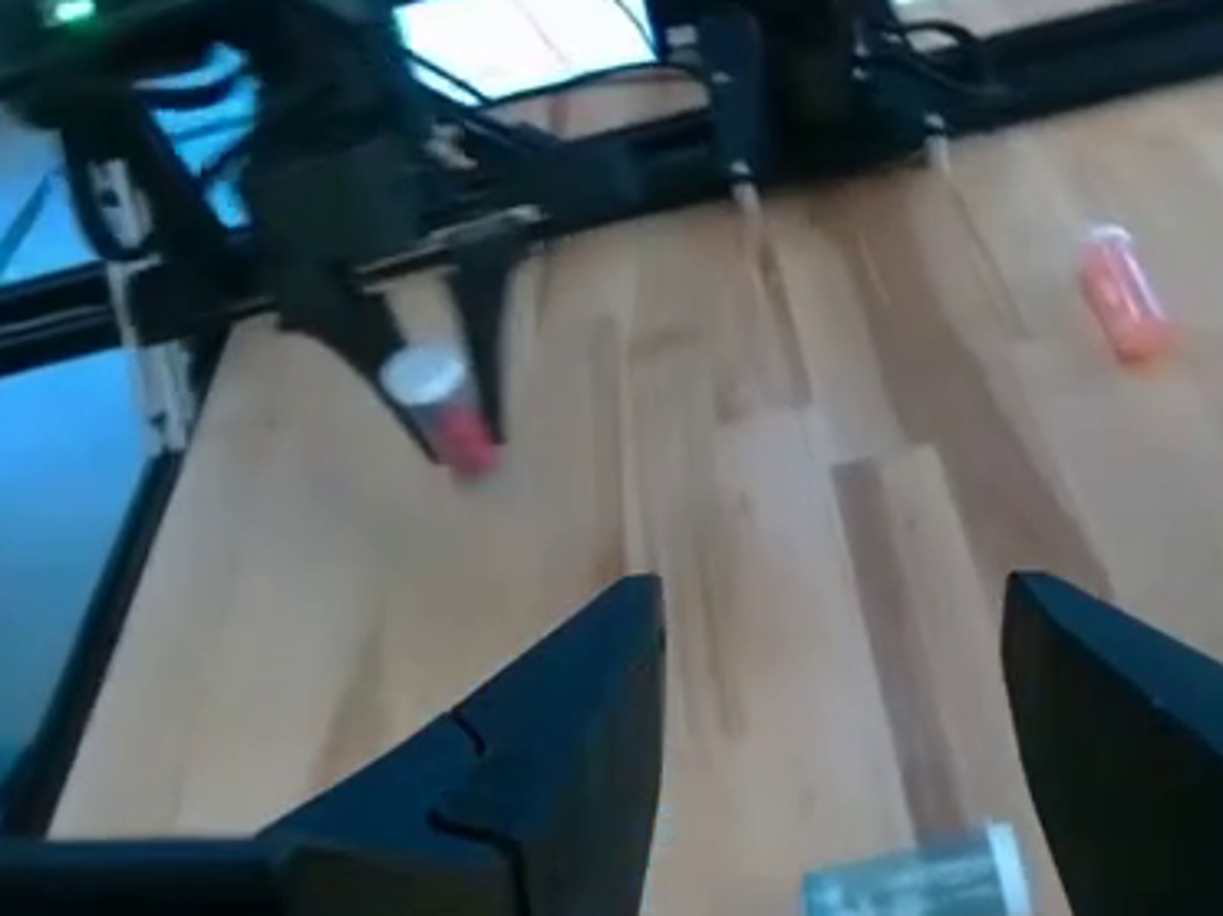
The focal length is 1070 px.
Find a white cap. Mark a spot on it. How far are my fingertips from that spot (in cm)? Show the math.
Where the fingertips would meet: at (854, 613), depth: about 10.9 cm
White cap: at (423, 377), depth: about 38.7 cm
Ahead = object depth - fingertip depth = 38.7 - 10.9 = 27.8 cm
Right of the fingertips: about -12.9 cm
Down from the fingertips: about -3.8 cm
Straight-line distance = sqrt(ahead^2 + right^2 + down^2) = sqrt(27.8^2 + (-12.9)^2 + (-3.8)^2) = 30.9 cm
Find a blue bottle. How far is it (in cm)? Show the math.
Location: (937, 891)
Opposite edges: (807, 910), (1024, 870)
Size in the image = sqrt((1024 - 807)^2 + (910 - 870)^2) = 221 px
Physical size: about 6.3 cm
Depth = focal length * physical size / size in the image = 1070 * 6.3 / 221 = 30.5 cm
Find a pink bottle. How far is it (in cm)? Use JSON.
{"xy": [1112, 281], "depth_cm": 46.3}
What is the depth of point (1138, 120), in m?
0.572
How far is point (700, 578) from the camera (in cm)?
41.7
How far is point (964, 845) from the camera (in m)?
0.308
